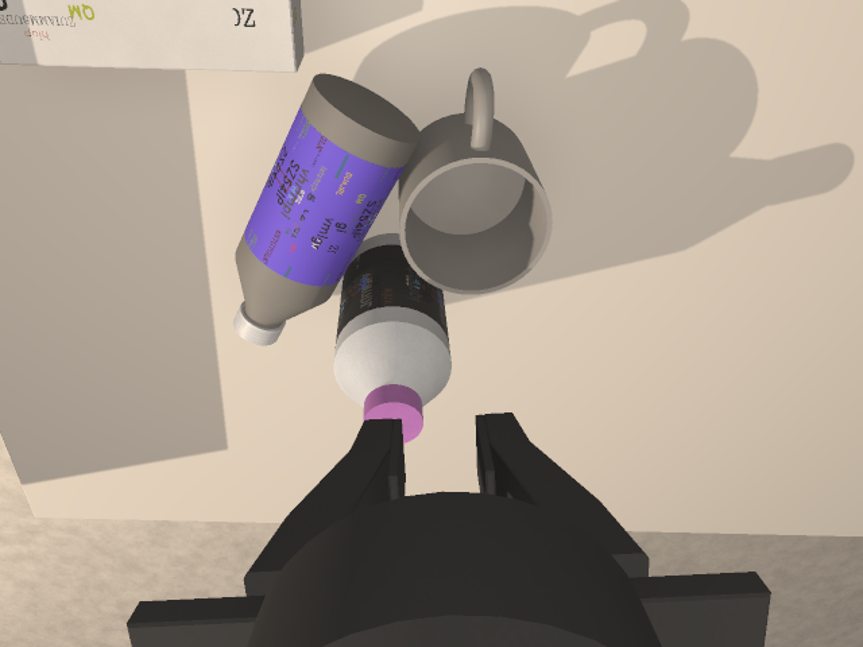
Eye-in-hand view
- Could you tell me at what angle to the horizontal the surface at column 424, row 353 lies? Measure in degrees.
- 55°.
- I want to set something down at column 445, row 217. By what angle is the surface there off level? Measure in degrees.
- 0°.
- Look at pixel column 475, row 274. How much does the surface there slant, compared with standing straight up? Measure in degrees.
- 0°.
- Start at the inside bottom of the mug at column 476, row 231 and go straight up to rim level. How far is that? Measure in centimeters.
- 6.5 centimeters.
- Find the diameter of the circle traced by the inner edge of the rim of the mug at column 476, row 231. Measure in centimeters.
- 7.5 centimeters.
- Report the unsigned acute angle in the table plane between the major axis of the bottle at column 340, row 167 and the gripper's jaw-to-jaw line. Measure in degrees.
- 58°.
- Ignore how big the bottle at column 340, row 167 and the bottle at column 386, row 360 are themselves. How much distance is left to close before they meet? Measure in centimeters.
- 0.4 centimeters.
